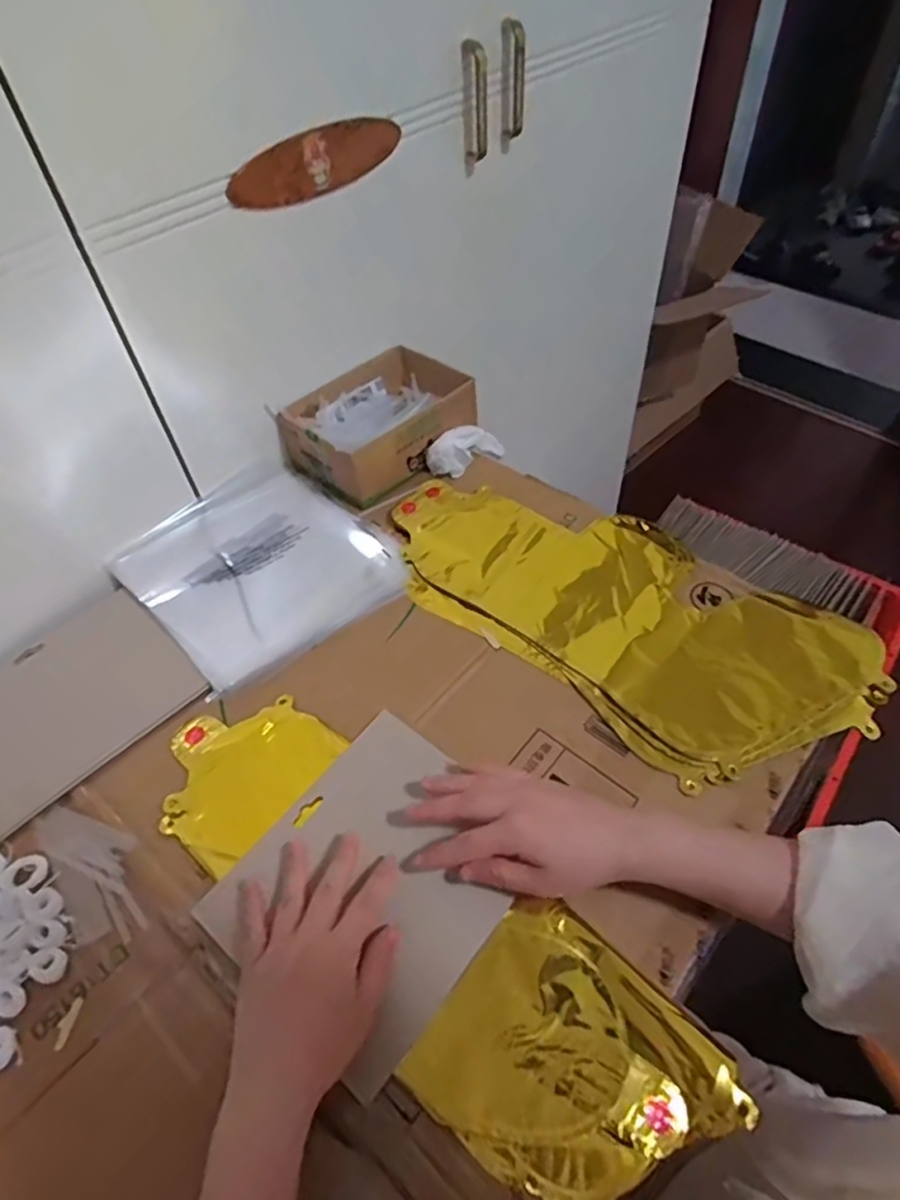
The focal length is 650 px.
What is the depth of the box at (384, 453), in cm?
72.6
